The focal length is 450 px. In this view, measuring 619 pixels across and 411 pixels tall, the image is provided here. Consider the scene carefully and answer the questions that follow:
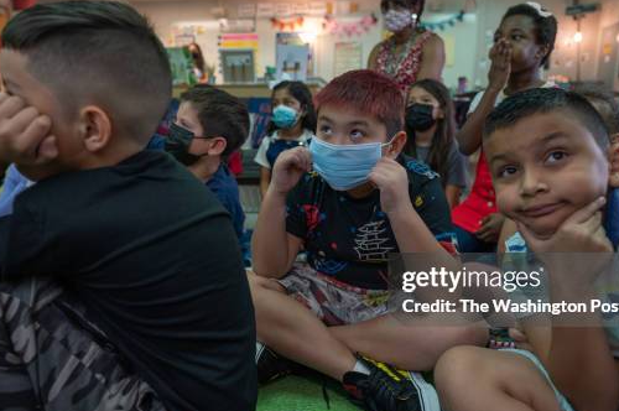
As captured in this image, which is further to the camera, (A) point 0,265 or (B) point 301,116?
(B) point 301,116

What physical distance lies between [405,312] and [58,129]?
1071mm

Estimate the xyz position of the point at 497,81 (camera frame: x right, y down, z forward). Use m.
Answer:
(0.83, -0.55, 1.96)

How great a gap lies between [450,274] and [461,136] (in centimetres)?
108

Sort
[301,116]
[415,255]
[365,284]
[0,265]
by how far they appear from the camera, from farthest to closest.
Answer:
[301,116], [365,284], [415,255], [0,265]

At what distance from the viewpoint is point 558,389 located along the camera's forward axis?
91cm

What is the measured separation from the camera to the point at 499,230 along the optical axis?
6.04 ft

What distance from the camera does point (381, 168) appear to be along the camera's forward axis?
1.22 m

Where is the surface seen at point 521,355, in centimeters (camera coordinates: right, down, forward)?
(50, 35, 104)

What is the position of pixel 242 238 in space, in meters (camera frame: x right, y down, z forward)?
(-0.35, 0.17, 2.31)

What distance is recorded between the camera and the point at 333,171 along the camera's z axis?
136 cm

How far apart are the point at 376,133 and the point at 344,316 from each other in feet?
2.03

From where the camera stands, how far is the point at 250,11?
343 inches

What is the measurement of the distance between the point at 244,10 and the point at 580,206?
8925 millimetres

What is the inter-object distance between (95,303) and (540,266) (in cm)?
102

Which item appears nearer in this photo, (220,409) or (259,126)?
(220,409)

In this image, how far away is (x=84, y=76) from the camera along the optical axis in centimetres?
75

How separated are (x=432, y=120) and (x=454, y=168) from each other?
0.99 feet

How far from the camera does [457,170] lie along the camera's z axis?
2.47m

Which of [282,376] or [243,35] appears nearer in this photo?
[282,376]

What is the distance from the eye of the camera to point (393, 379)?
49.0 inches

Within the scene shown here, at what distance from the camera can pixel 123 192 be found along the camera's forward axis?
0.73 metres

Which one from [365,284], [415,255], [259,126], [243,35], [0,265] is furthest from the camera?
[243,35]
